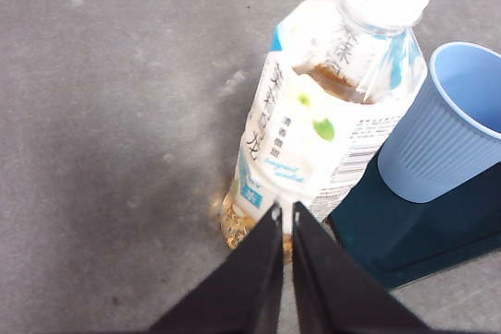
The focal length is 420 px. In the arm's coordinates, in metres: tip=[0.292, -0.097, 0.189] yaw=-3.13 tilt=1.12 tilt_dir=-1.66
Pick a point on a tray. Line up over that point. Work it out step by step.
Tray: at (465, 216)
Going straight down, the gripper lands: below the image
Error right in the image: about 0.177 m
Error up in the image: about 0.108 m
Image right, in the arm's axes = (cos(yaw), sin(yaw)) = (cos(-3.13), sin(-3.13)) = (-1.000, -0.012)
Image up, in the arm's axes = (-sin(yaw), cos(yaw)) = (0.012, -1.000)
Move = error right * image right + error up * image up = 0.177 * (-1.000, -0.012) + 0.108 * (0.012, -1.000) = (-0.176, -0.110) m
Goal = tip + move = (0.292, -0.097) + (-0.176, -0.110) = (0.116, -0.207) m
Distance to move = sqrt((-0.176)^2 + (-0.110)^2) = 0.208 m
Lined up already (within 0.02 m)? 0.208 >= 0.02, so no
